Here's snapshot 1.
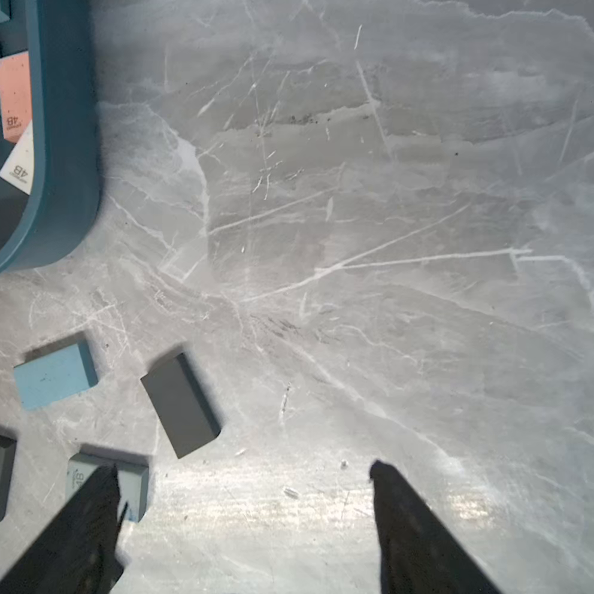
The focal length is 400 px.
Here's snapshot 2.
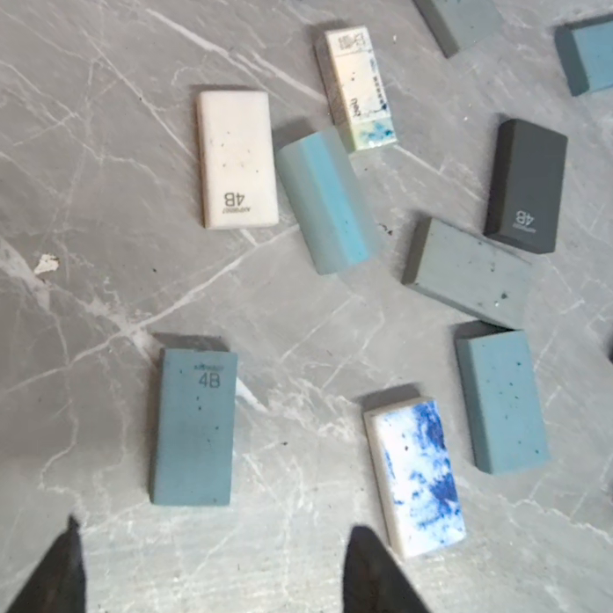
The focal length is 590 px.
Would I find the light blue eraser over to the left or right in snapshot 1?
Left.
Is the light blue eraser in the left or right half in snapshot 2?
Right.
